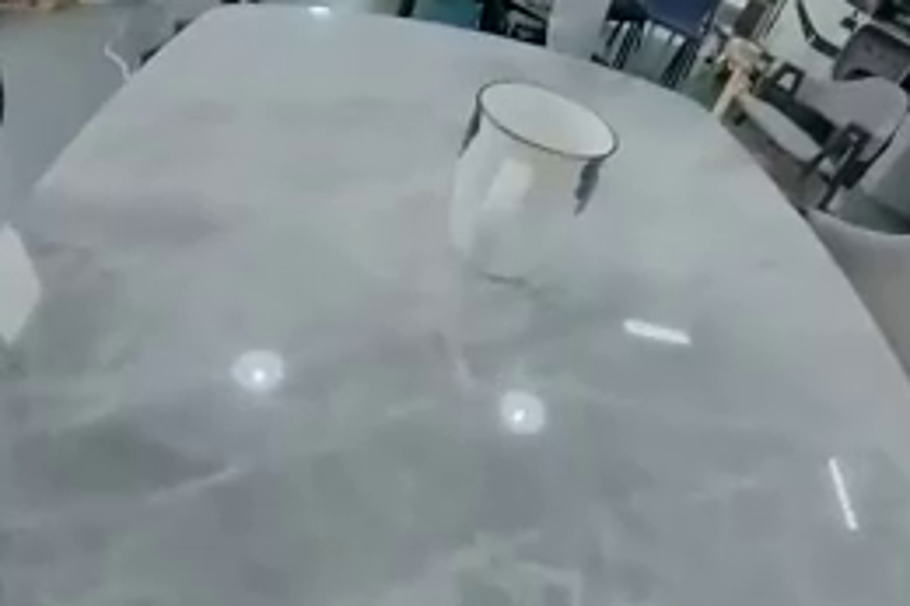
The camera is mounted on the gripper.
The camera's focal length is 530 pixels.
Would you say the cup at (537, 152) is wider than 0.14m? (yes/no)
no
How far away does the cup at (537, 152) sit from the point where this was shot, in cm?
around 22.6cm
